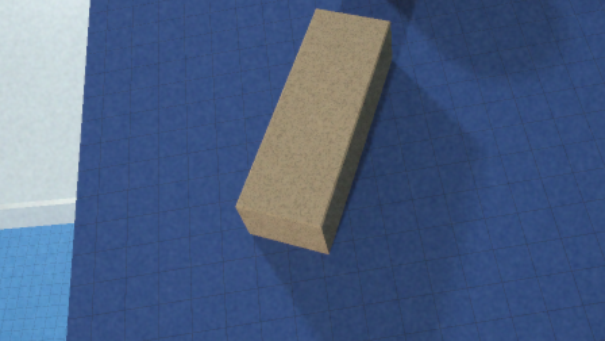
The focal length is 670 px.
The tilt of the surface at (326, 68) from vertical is 90°.
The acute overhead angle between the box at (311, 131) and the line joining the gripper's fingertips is 72°.
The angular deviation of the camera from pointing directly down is 29°.
